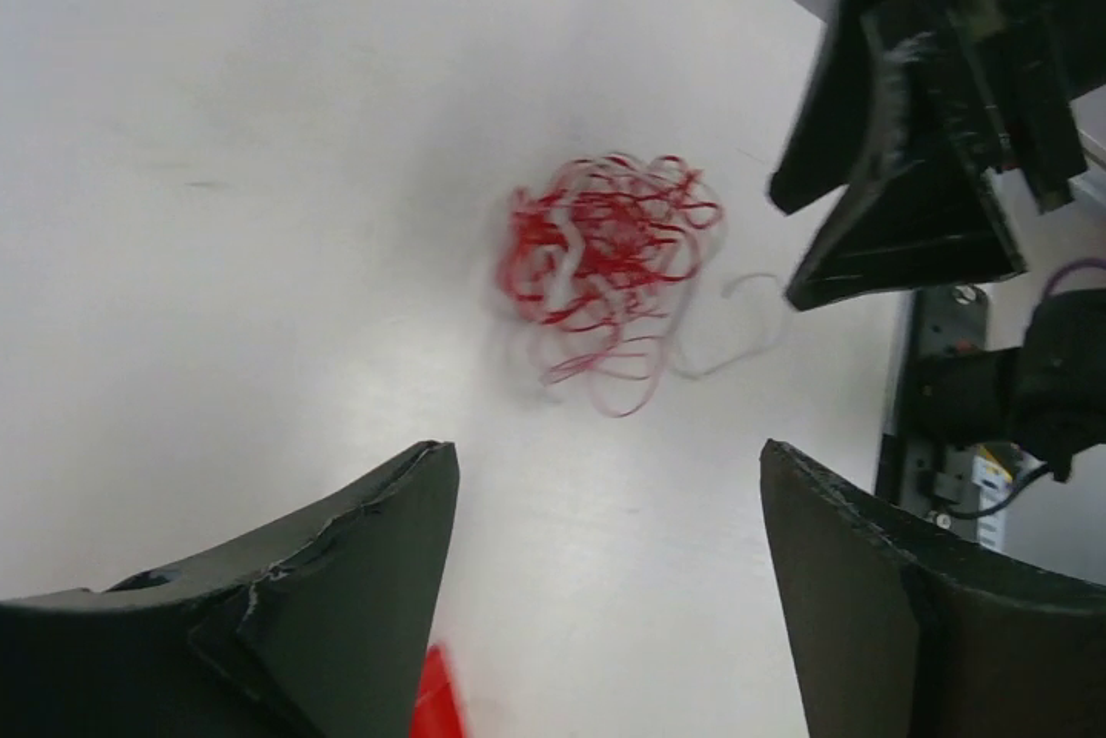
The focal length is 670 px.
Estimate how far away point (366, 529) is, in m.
0.096
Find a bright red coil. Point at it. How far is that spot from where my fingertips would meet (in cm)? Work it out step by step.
Where the fingertips would meet: pixel (605, 462), depth ≈ 14.9 cm
Bright red coil: pixel (625, 216), depth ≈ 39.2 cm
Ahead = object depth - fingertip depth = 39.2 - 14.9 = 24.3 cm
Right of the fingertips ≈ 1.0 cm
Down from the fingertips ≈ -11.5 cm
Straight-line distance = √(ahead² + right² + down²) = √(24.3² + 1.0² + (-11.5)²) = 26.9 cm
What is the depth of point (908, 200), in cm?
21.3
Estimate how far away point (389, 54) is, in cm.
35.0
